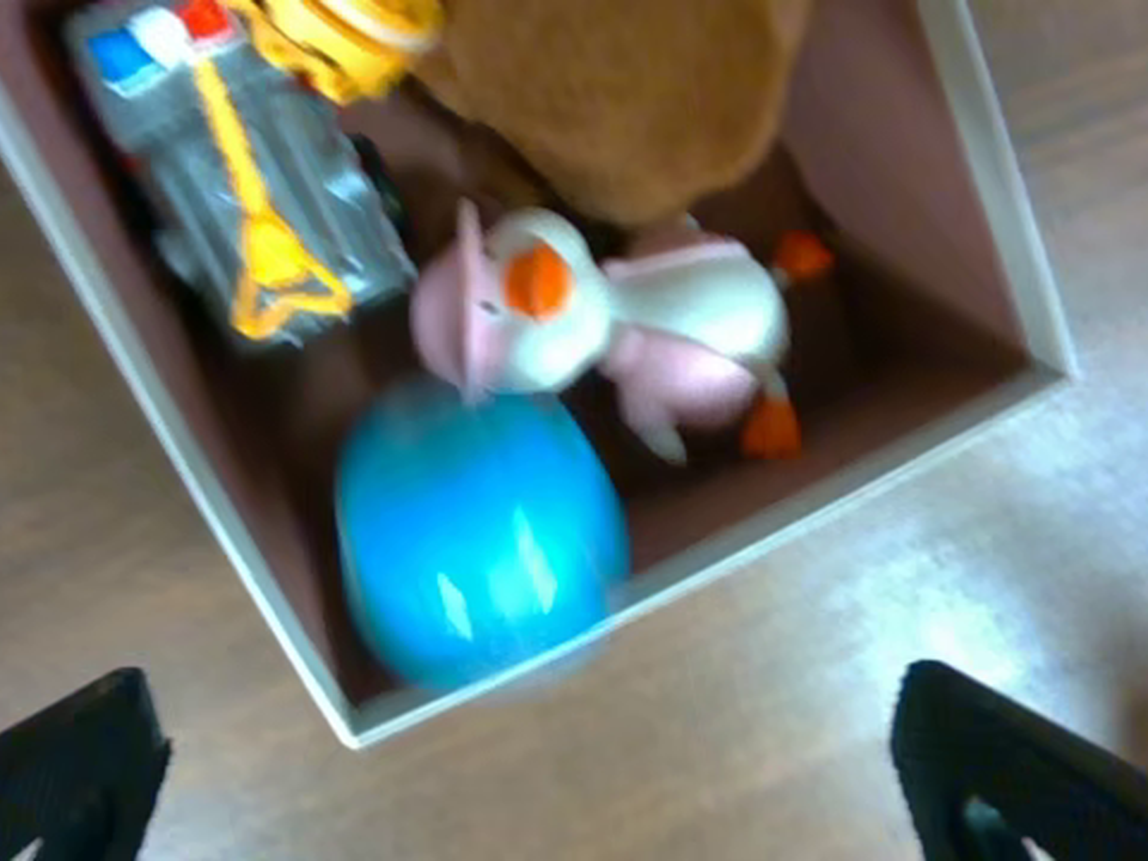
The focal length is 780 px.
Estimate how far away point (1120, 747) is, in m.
0.314
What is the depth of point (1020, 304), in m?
0.186
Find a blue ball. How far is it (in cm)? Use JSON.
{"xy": [477, 498], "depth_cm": 17.5}
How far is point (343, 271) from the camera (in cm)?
17.7
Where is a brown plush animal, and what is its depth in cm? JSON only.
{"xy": [625, 87], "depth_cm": 18.0}
